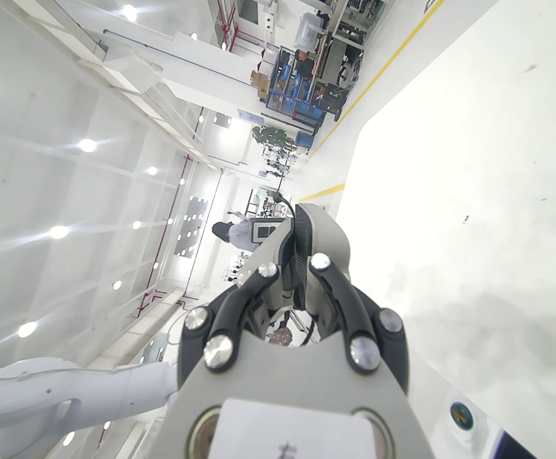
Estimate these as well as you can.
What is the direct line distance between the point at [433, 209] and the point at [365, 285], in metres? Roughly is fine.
0.22 metres.
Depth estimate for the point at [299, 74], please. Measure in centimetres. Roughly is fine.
410 centimetres.
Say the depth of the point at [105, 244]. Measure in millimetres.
4726 millimetres.
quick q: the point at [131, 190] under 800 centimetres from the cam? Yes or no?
Yes.
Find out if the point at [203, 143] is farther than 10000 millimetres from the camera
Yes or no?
No.
